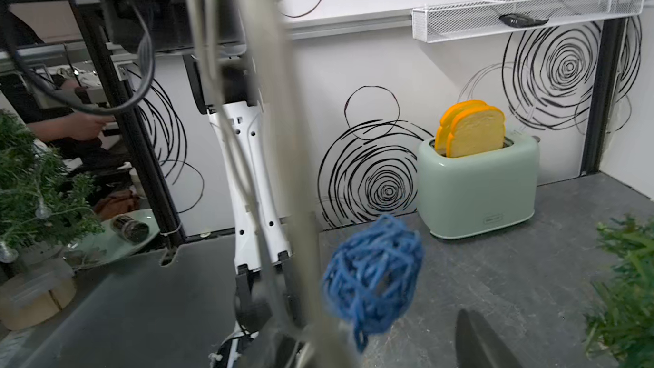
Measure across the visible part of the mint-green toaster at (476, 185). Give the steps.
Physical span ≈ 22.3 cm
Endpoints: (418, 192), (536, 179)
Span in pixels = sqrt((536 - 418)^2 + (192 - 179)^2) = 119 px
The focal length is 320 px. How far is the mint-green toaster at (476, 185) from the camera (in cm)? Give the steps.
Depth = focal length * physical span / span in pixels = 320 * 22.3 / 119 = 60.0 cm
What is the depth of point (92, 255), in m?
0.653
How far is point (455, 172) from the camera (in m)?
0.557
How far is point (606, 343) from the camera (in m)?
0.179
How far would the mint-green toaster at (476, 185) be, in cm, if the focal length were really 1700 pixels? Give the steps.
Depth = focal length * physical span / span in pixels = 1700 * 22.3 / 119 = 318.6 cm
